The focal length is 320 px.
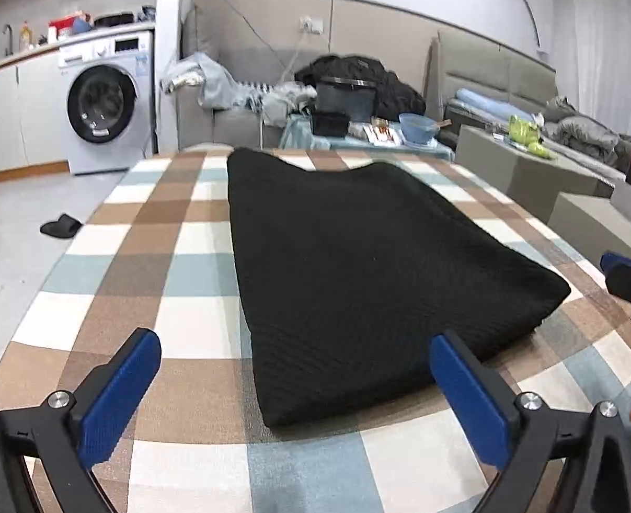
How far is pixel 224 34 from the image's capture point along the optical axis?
5.880 feet

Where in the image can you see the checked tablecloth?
(178,275)

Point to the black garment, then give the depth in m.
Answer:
(371, 275), 0.266 m

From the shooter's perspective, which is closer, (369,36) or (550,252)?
(550,252)

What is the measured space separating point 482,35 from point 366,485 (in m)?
3.507

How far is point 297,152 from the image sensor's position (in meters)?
0.630

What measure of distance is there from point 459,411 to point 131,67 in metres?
1.967

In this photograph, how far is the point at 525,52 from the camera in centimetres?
247.2

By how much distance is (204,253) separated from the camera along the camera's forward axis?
0.299 meters

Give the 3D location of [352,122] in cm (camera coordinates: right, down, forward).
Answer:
(16.1, -55.8, 126.6)

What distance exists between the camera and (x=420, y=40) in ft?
7.278

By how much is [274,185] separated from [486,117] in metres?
2.344

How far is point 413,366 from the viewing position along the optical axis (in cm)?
18.5

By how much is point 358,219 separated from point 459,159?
93.1cm

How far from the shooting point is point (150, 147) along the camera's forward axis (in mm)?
1647

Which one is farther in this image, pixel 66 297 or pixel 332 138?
pixel 332 138

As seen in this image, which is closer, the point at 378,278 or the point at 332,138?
the point at 378,278

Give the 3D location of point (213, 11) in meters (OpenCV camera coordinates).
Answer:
(-0.679, -1.693, 1.687)

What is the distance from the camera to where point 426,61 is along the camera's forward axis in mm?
2343

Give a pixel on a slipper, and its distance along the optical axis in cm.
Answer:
[60, 226], 105.9 cm
